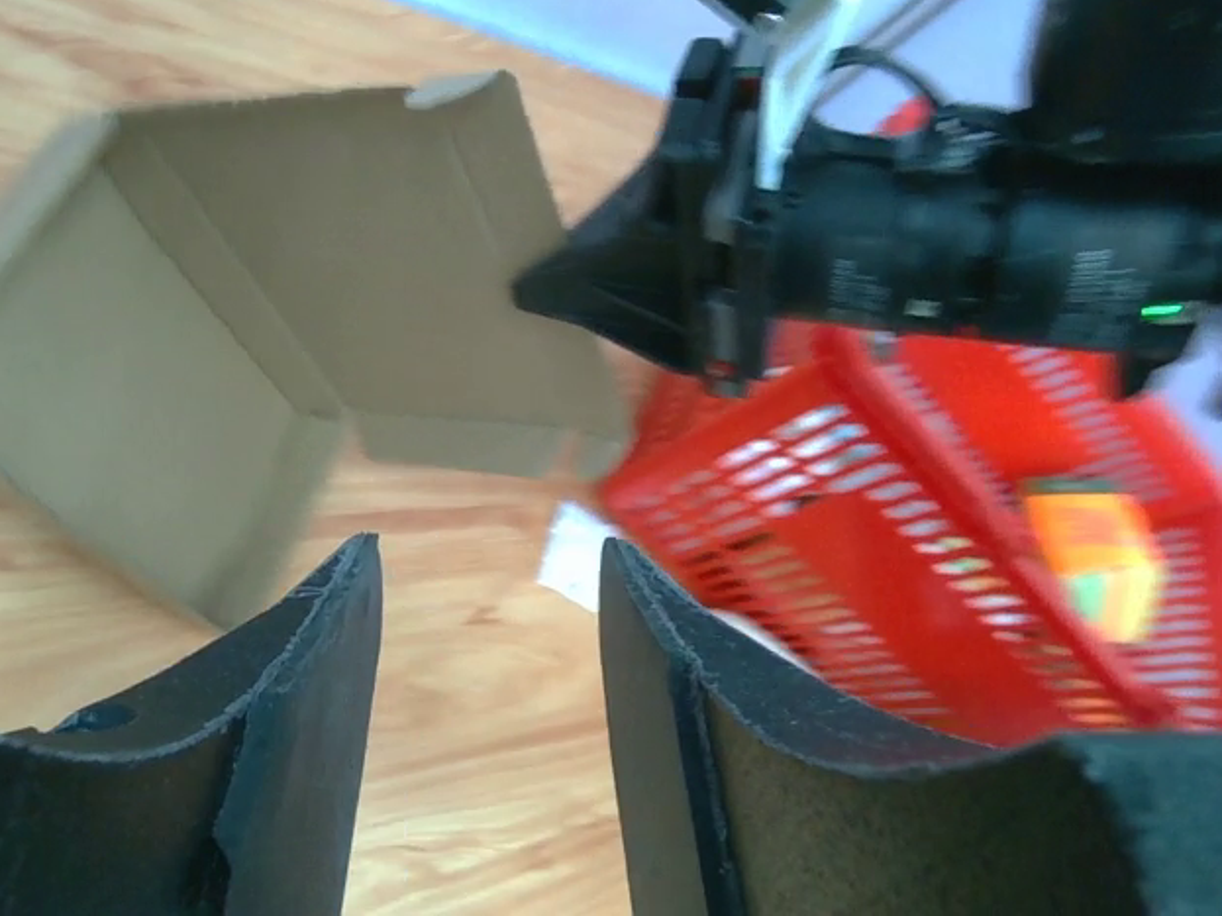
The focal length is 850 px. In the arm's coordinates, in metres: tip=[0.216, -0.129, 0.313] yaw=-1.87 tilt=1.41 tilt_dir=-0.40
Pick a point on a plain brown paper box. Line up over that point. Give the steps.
Plain brown paper box: at (224, 283)
Spot straight below the gripper: (101, 757)
Gap right in the picture: about -0.011 m, after correcting for the viewing angle (in raw pixels, the point is right of the landing spot)
Gap up in the picture: about 0.188 m
Picture right, in the arm's axes = (cos(yaw), sin(yaw)) = (cos(-1.87), sin(-1.87)) = (-0.295, -0.956)
Picture up, in the arm's axes = (-sin(yaw), cos(yaw)) = (0.956, -0.295)
Move = gap right * picture right + gap up * picture up = -0.011 * (-0.295, -0.956) + 0.188 * (0.956, -0.295) = (0.183, -0.045) m
New position = tip + move = (0.216, -0.129) + (0.183, -0.045) = (0.399, -0.174) m
Length of the move = sqrt(0.183^2 + (-0.045)^2) = 0.188 m
Lined up to begin with (within 0.02 m)? 0.188 >= 0.02, so no
